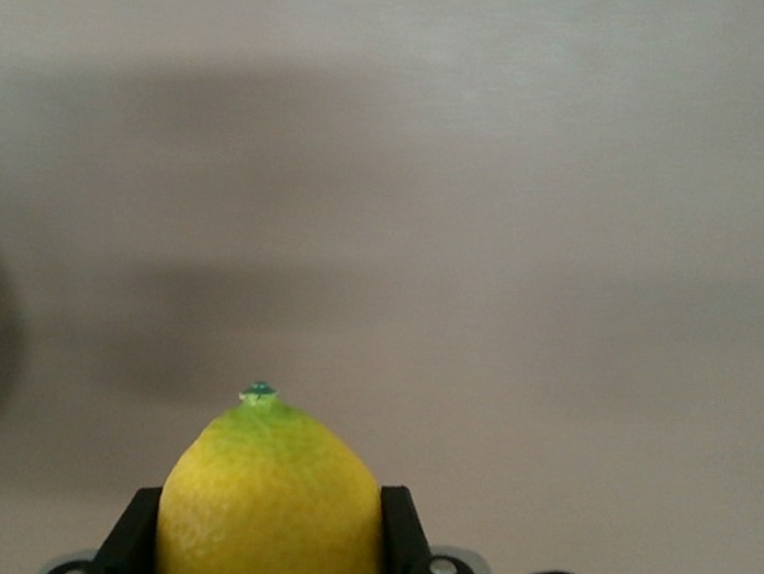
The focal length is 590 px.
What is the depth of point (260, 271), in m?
0.324
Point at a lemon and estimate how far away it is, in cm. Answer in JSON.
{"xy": [270, 517], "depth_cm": 12.5}
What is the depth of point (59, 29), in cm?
28.9
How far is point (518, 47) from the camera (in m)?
0.275
